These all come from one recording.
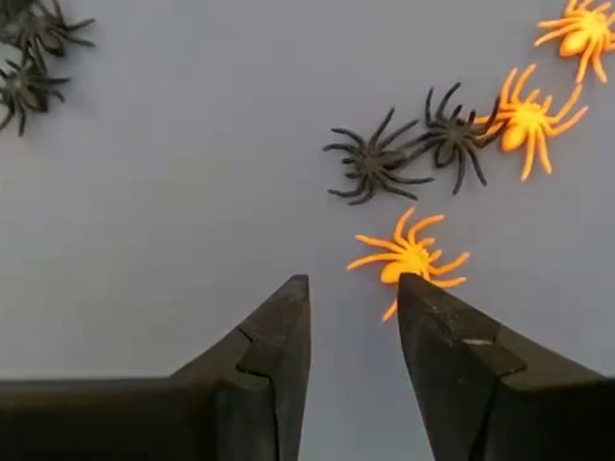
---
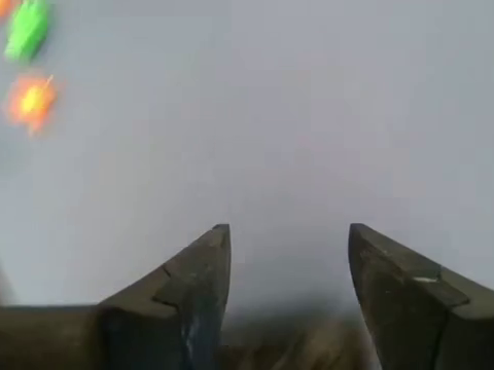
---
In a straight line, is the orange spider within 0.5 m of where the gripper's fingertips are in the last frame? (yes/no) Yes.
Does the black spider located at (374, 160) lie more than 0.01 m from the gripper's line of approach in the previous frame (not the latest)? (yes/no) Yes.
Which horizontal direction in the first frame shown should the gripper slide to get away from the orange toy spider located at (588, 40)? left
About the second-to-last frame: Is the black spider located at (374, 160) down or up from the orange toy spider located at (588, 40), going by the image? down
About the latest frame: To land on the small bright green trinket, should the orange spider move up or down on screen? up
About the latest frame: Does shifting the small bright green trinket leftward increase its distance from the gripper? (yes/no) Yes.
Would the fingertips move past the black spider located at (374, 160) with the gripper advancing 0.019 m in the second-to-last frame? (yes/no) No.
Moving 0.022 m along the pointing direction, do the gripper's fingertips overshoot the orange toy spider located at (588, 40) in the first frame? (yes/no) No.
